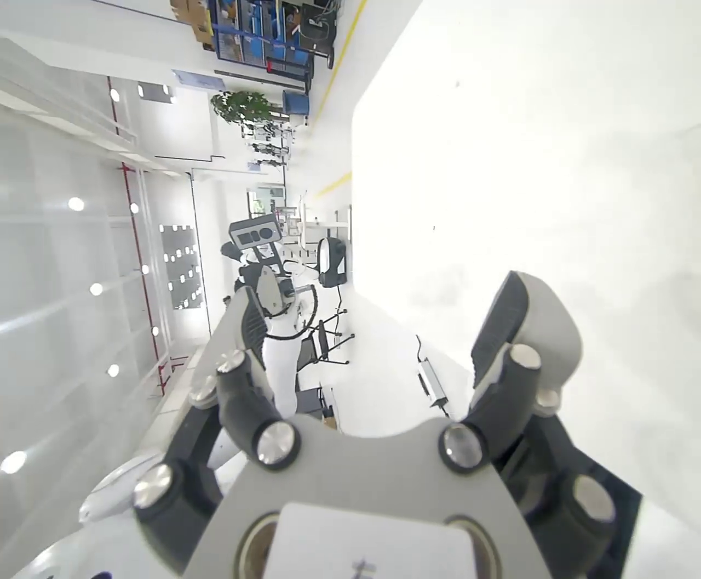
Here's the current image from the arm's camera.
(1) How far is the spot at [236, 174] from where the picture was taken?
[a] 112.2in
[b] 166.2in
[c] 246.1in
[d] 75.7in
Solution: c
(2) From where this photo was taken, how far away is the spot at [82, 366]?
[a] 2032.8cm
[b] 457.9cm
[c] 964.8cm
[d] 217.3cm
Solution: b
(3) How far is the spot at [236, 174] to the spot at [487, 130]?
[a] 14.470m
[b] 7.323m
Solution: b
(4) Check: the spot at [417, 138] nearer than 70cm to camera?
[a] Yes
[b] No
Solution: a
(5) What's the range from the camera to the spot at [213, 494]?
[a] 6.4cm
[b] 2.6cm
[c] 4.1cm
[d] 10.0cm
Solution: a
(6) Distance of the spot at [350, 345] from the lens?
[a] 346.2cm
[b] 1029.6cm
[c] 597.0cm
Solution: a
